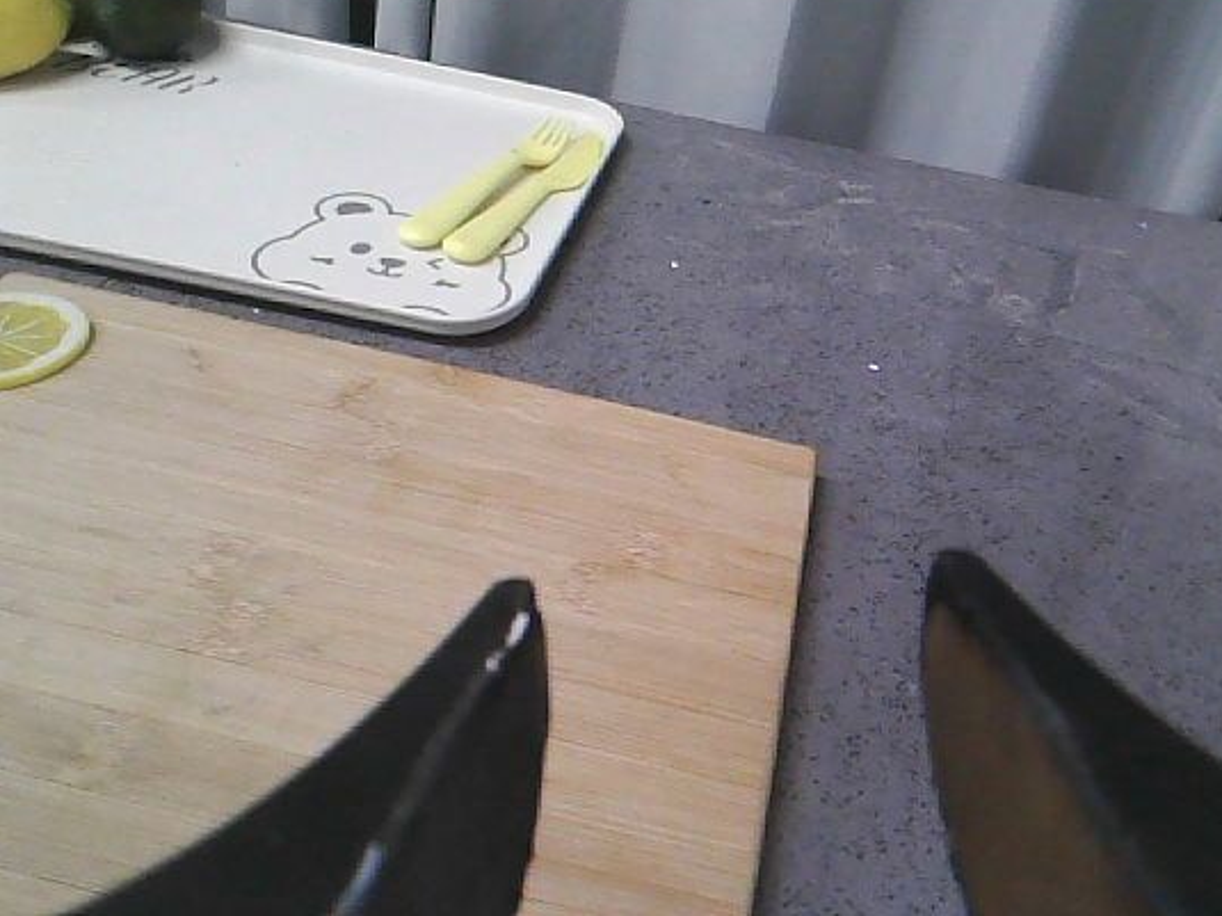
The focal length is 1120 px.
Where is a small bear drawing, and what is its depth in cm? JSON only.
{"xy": [350, 254], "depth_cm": 52.2}
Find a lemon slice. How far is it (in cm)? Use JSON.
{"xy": [39, 327], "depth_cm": 41.8}
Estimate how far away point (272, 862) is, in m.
0.07
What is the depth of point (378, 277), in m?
0.51
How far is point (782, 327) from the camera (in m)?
0.54
